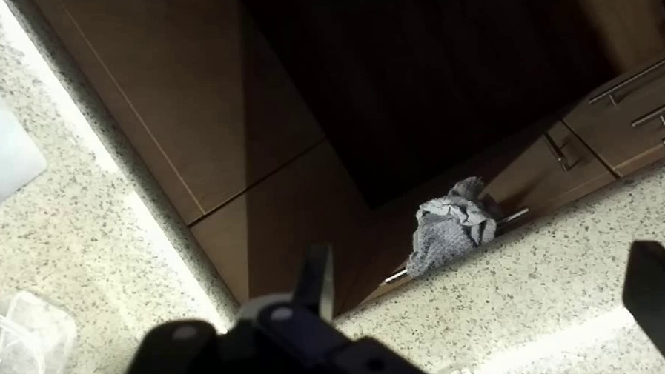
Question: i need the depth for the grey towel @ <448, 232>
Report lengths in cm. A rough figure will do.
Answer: 66 centimeters

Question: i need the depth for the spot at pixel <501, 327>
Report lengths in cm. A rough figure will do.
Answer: 58 centimeters

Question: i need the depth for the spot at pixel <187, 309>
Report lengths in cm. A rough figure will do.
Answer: 68 centimeters

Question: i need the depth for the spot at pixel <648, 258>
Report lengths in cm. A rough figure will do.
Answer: 14 centimeters

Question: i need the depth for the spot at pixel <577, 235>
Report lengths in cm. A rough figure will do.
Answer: 54 centimeters

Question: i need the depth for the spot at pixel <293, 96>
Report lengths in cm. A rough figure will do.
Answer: 133 centimeters

